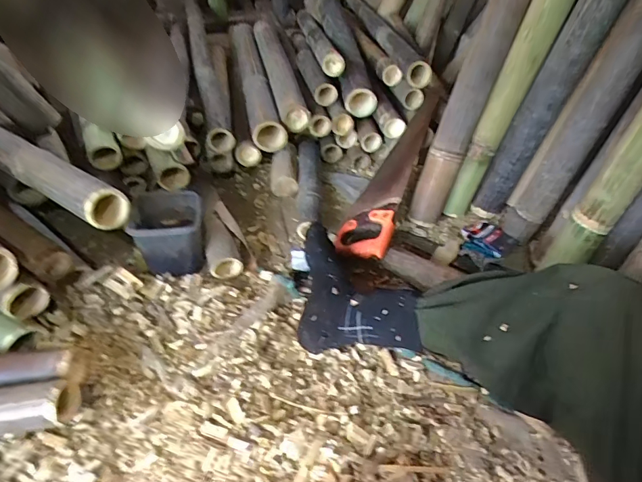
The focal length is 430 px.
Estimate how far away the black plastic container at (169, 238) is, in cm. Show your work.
Opposite edges: (162, 189), (162, 274)
Physical size ≈ 15.4 cm
Size in pixels = 274 − 189 = 85 px
Distance from the camera = focal length × physical size / size in pixels = 430 × 15.4 / 85 = 77.9 cm
